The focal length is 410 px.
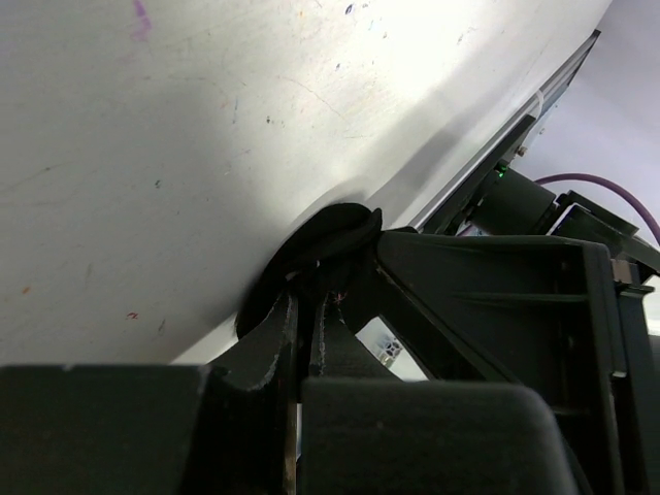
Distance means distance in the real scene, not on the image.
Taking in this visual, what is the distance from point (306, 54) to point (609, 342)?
0.436 ft

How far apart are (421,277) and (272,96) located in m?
0.10

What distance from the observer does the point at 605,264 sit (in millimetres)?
147

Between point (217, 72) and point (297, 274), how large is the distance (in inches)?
3.37

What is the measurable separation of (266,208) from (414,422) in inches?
3.60

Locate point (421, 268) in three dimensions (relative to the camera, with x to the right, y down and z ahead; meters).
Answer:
(0.037, 0.007, 0.160)

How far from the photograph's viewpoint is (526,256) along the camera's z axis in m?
0.16

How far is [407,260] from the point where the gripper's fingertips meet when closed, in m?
0.04

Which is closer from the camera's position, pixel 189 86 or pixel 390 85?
pixel 189 86

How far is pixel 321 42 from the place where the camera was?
9.0 centimetres

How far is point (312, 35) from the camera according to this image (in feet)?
0.28

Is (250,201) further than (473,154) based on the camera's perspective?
No

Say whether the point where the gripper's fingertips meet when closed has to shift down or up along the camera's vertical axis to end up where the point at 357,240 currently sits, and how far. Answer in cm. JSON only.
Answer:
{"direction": "up", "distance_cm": 2.1}

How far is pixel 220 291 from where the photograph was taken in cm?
12.2

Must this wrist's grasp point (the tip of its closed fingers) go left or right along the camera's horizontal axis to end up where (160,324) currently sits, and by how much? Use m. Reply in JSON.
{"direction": "left", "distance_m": 0.039}

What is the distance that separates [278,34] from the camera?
0.08 metres

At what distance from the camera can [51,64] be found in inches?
1.99

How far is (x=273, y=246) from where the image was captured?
133mm

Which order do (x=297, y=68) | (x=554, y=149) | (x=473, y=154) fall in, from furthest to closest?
(x=554, y=149) → (x=473, y=154) → (x=297, y=68)

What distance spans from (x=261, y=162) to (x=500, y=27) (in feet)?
0.49

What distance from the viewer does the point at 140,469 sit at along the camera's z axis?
0.03 m

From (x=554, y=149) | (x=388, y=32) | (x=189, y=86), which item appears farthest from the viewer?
(x=554, y=149)

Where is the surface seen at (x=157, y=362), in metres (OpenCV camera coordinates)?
(-0.050, 0.033, 0.118)

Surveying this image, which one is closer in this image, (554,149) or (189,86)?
(189,86)

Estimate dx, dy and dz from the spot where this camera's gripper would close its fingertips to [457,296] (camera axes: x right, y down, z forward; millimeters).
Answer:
(56, 0, 7)

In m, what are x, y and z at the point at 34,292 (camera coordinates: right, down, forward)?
(-0.051, 0.007, 0.069)

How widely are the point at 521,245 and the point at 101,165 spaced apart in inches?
5.81
